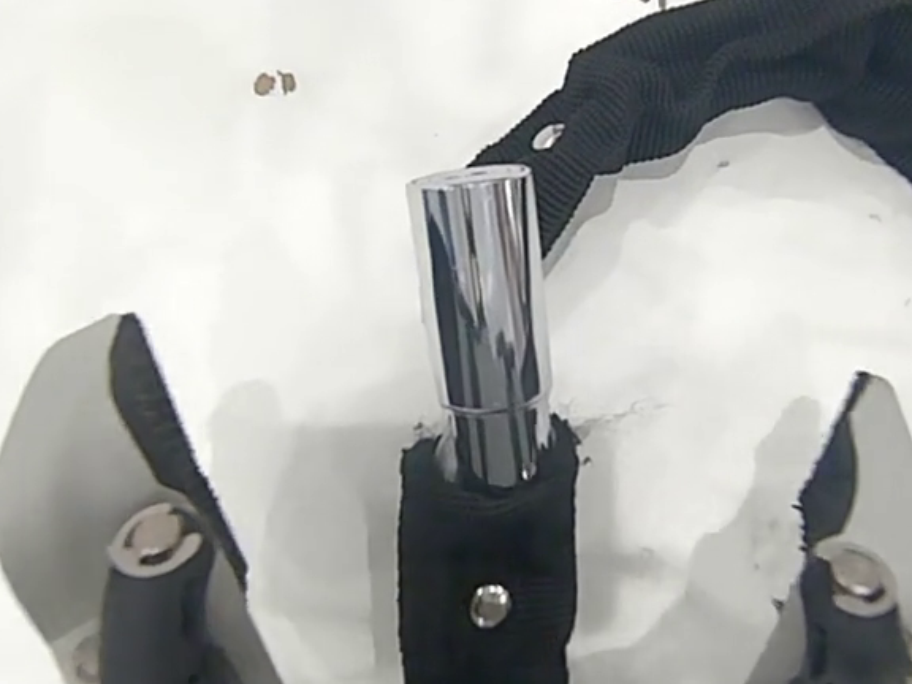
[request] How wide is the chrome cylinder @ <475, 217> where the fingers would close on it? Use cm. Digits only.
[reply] 1.7
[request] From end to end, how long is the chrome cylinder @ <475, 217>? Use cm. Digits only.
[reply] 4.7
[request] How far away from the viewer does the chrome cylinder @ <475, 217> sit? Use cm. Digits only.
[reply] 10.6
